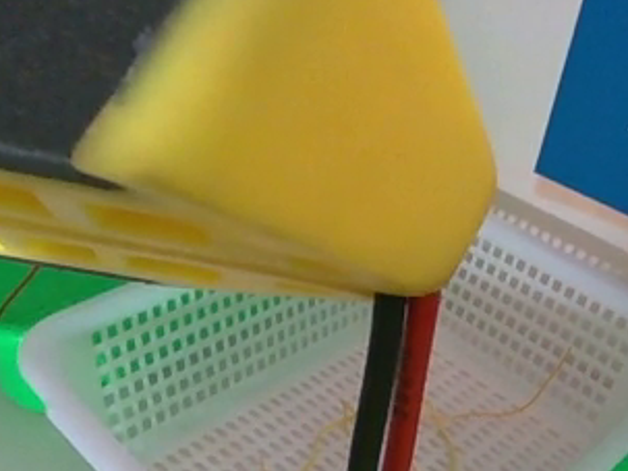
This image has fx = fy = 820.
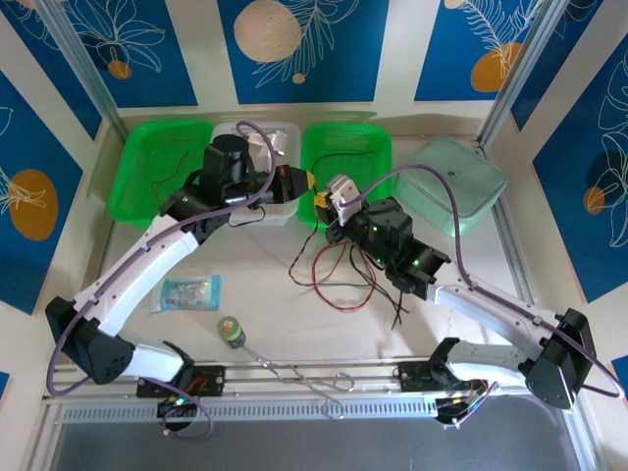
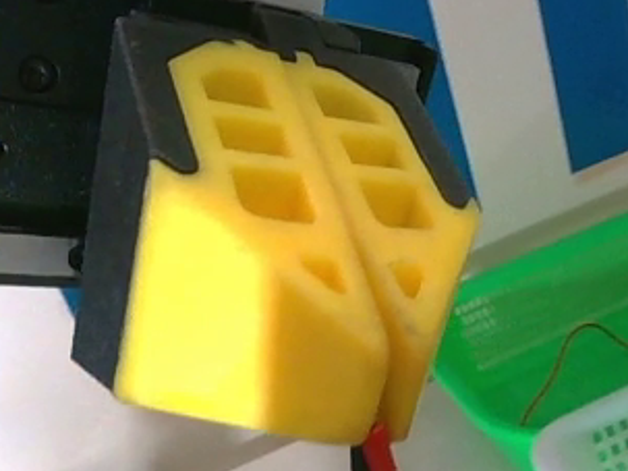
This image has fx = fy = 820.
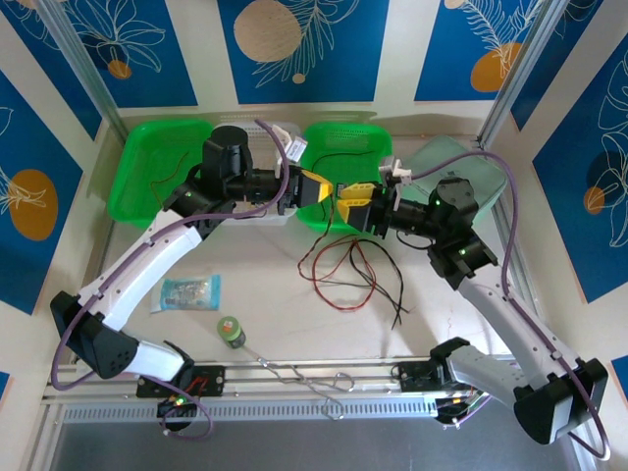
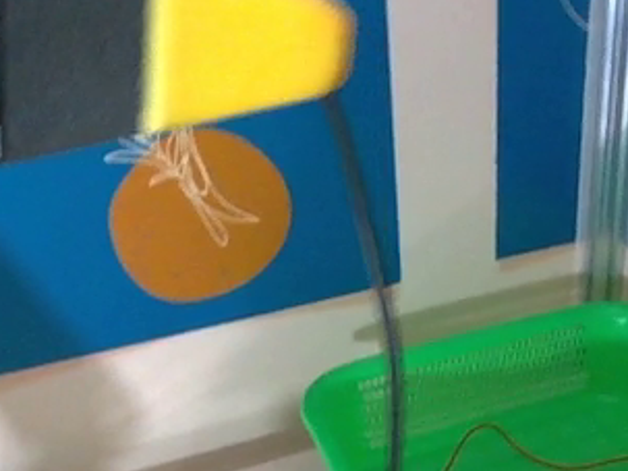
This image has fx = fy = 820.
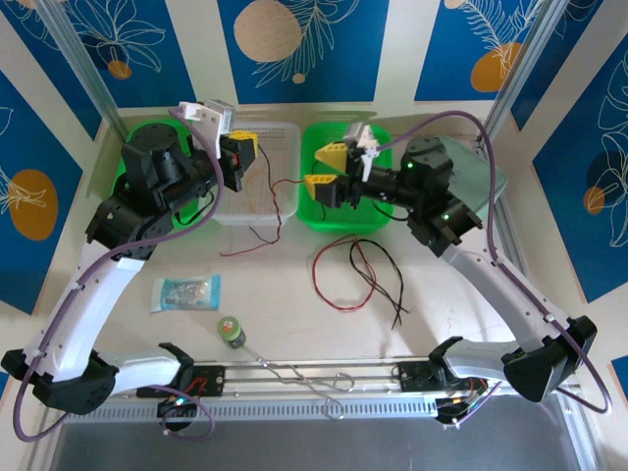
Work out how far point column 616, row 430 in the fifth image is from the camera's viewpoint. 30.1 inches
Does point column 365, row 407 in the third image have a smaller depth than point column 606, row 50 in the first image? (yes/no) Yes
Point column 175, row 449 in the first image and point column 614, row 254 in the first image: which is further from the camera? Point column 614, row 254 in the first image
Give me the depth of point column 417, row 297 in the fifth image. 33.1 inches
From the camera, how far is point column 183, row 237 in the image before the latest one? 29.1 inches
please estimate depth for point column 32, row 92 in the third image 5.6 inches
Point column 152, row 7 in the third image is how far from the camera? 5.6 inches
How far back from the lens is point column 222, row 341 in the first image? 20.9 inches
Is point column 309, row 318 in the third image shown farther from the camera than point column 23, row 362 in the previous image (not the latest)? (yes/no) No
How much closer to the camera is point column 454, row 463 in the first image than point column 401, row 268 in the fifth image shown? 12.0 inches
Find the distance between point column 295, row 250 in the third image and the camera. 4.0 inches
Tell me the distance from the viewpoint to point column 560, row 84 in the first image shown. 23.4 inches
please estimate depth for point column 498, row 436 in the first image 21.4 inches
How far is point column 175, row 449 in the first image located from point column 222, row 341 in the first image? 2.9 inches
